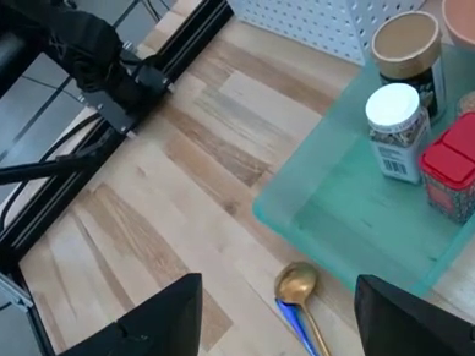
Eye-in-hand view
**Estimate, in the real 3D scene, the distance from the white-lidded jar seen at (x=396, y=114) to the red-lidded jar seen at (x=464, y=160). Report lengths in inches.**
2.6

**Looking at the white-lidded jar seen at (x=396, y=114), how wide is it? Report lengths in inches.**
2.0

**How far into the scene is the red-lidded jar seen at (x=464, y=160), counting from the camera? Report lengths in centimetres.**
32.1

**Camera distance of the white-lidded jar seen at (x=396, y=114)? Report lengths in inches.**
13.3

